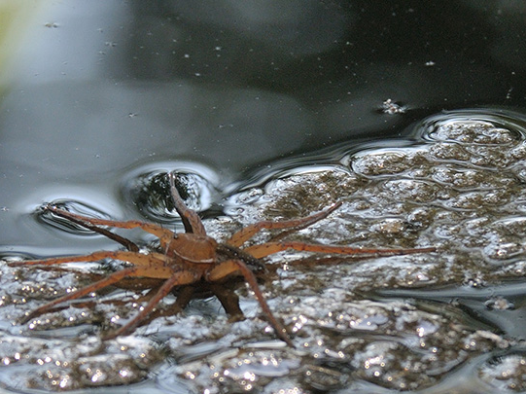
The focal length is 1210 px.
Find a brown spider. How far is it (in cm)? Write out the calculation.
Position in the image: (192, 261)
Opposite edges: (11, 264), (434, 249)
Span in pixels = sqrt((434 - 11)^2 + (264 - 249)^2) = 423 px
Actual span ≈ 6.0 cm
Depth = focal length * actual span / span in pixels = 1210 * 6.0 / 423 = 17.2 cm
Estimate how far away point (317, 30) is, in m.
0.23
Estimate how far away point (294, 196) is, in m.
0.19
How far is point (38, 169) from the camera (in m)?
0.20
